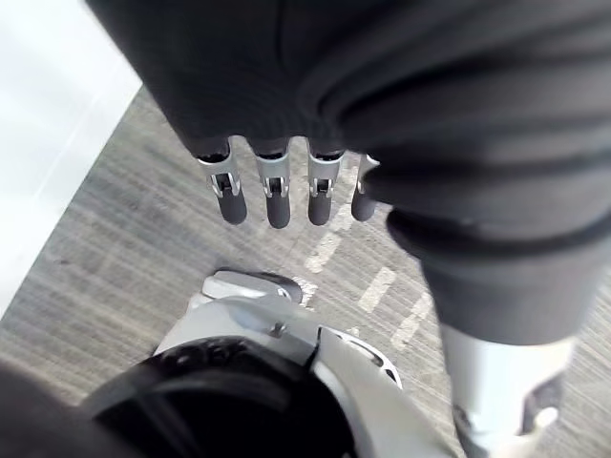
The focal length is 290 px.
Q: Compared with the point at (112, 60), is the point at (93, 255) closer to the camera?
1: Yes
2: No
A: 2
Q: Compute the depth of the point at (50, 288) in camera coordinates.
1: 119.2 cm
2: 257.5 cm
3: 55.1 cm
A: 3
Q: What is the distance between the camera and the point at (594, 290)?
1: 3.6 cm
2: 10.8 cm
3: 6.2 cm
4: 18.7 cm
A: 3
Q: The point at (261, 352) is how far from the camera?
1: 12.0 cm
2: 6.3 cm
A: 2
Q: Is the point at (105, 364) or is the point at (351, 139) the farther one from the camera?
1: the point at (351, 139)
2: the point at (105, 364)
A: 2
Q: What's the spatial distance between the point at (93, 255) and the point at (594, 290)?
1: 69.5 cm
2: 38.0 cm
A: 1
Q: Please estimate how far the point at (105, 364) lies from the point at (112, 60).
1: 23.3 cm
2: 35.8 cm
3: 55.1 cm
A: 3
